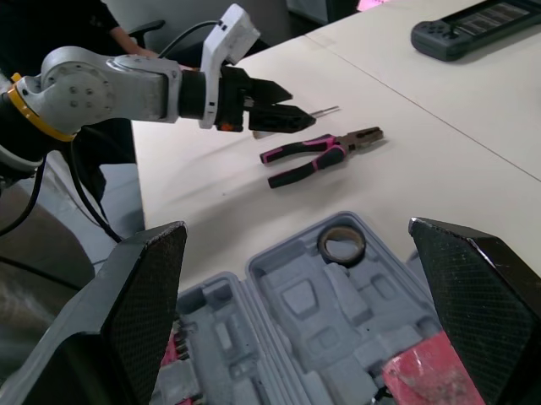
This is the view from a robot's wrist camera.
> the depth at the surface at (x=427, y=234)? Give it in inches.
about 3.7 inches
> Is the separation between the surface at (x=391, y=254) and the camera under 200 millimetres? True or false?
false
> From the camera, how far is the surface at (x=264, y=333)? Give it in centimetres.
about 26.6 centimetres
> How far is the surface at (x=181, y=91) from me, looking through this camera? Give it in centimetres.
about 32.2 centimetres
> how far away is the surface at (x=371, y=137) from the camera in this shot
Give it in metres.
about 0.412 metres
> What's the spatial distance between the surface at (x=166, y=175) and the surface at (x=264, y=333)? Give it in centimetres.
about 29.7 centimetres
